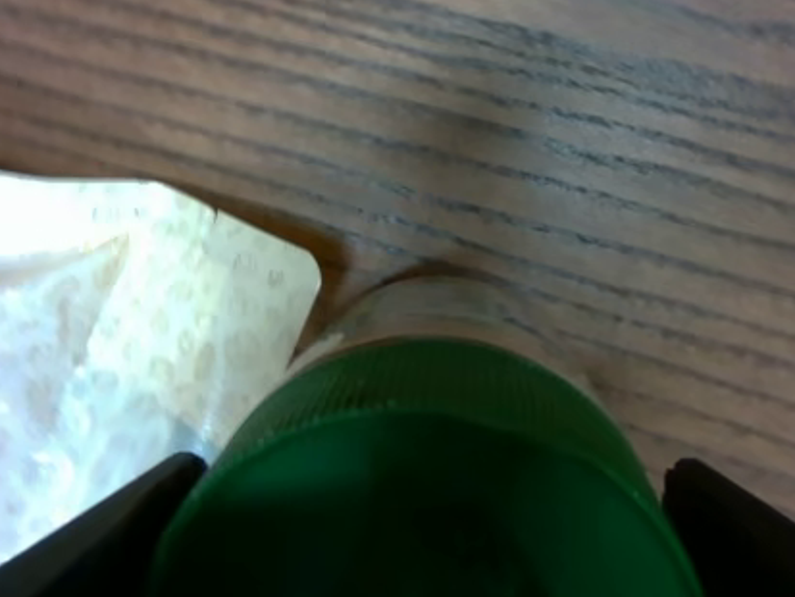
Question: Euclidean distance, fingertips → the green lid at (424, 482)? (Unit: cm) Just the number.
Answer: 3.4

